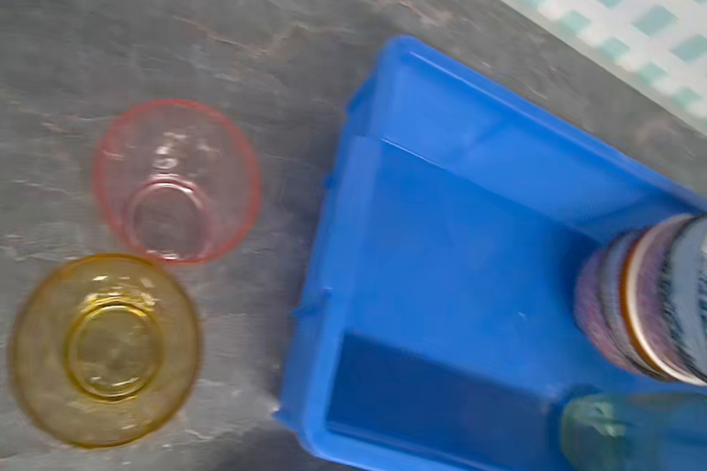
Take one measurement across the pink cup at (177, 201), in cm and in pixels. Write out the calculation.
Actual span ~ 11.2 cm
Edges: (171, 100), (181, 263)
Apparent span = sqrt((181 - 171)**2 + (263 - 100)**2) = 163 px
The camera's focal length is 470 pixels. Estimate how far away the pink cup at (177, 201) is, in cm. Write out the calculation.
Distance = focal length * actual span / apparent span = 470 * 11.2 / 163 = 32.3 cm
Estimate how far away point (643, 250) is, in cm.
34.7
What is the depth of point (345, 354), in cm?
34.8
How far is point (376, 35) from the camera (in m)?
0.422
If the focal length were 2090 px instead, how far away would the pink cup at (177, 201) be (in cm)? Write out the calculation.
Distance = focal length * actual span / apparent span = 2090 * 11.2 / 163 = 143.6 cm
